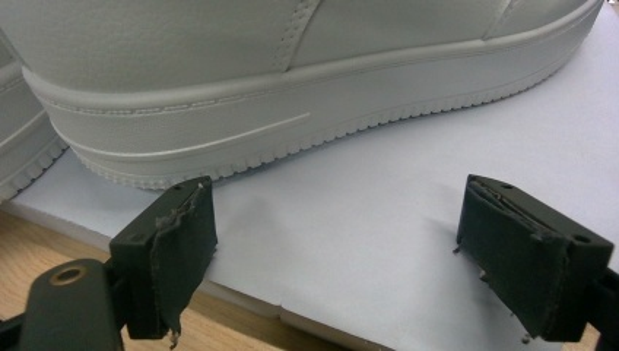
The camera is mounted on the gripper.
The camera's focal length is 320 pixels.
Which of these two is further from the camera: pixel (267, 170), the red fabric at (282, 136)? not in the image
